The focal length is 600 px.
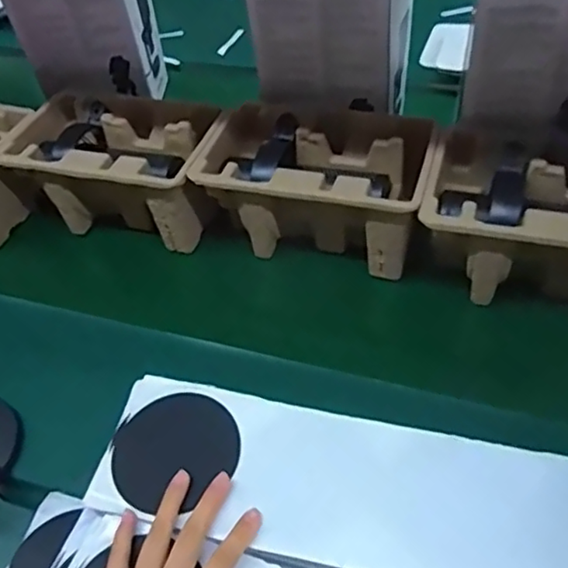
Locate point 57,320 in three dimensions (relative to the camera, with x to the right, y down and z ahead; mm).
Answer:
(-232, 37, 611)

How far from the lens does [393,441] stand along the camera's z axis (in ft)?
1.44

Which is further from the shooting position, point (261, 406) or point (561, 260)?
point (561, 260)

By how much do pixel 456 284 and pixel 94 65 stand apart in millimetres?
558

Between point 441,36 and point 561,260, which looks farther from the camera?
point 441,36

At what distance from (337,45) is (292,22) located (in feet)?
0.18

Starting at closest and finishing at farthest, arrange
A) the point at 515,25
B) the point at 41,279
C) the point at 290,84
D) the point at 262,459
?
the point at 262,459
the point at 515,25
the point at 290,84
the point at 41,279

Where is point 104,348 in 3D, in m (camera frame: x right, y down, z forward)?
(-0.179, 0.064, 0.594)

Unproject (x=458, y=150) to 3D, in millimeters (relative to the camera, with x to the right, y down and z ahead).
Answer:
(172, -132, 594)

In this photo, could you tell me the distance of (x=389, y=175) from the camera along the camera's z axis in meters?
0.61

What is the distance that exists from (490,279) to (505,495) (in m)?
0.21

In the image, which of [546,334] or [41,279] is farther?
[41,279]

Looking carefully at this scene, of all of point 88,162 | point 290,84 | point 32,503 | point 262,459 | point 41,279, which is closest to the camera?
point 262,459

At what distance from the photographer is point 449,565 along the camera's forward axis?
1.235 feet

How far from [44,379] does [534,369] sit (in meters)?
0.52

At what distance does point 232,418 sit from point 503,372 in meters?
0.37

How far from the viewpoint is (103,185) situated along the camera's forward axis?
2.042 ft

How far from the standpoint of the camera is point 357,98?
66.6 cm

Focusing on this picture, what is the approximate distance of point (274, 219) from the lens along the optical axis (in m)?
0.61

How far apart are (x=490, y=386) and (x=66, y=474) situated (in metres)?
0.47

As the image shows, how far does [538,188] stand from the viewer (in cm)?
55.5

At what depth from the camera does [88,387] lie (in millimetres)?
583

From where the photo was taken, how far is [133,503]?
42.2 cm
